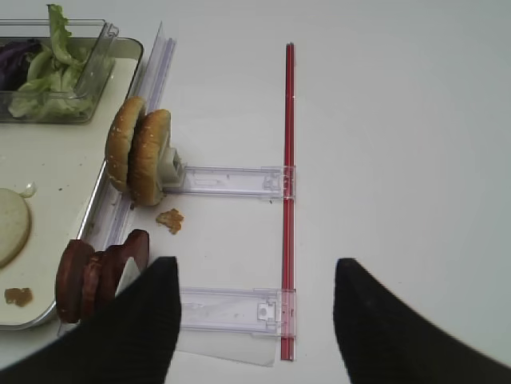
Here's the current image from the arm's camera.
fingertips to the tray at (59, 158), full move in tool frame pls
left by 21.0 centimeters; down by 5.9 centimeters; forward by 30.2 centimeters

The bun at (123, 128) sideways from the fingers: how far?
left by 10.9 centimeters

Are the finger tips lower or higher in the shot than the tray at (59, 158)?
lower

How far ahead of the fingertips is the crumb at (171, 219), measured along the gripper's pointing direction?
23.8 centimeters

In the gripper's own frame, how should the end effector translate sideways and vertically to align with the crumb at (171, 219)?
left by 8.2 centimeters; down by 10.0 centimeters

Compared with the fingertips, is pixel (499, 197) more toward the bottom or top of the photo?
top

